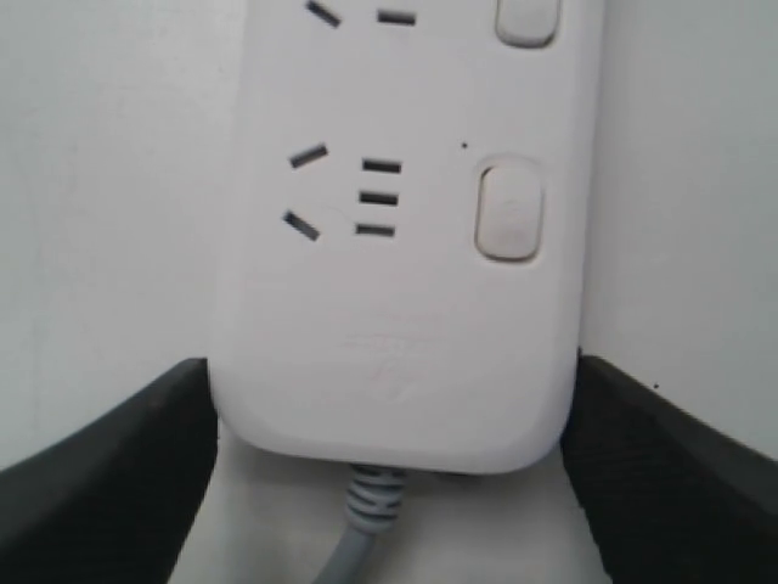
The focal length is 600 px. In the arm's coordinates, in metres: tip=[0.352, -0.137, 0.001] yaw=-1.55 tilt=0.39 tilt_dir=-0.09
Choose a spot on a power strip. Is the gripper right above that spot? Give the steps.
Power strip: at (402, 304)
Where the gripper would land: (395, 424)
Error right in the image ≈ 0.001 m
Error up in the image ≈ 0.024 m
Image right, in the arm's axes = (cos(yaw), sin(yaw)) = (cos(-1.55), sin(-1.55)) = (0.021, -1.000)
Image up, in the arm's axes = (-sin(yaw), cos(yaw)) = (1.000, 0.021)
Move = error right × image right + error up × image up = 0.001 × (0.021, -1.000) + 0.024 × (1.000, 0.021) = (0.024, 0.000) m
New position = tip + move = (0.352, -0.137) + (0.024, 0.000) = (0.376, -0.137) m
Length of the move = √(0.024² + 0.000²) = 0.024 m
Lined up (within 0.02 m)? 0.024 ≥ 0.02, so no
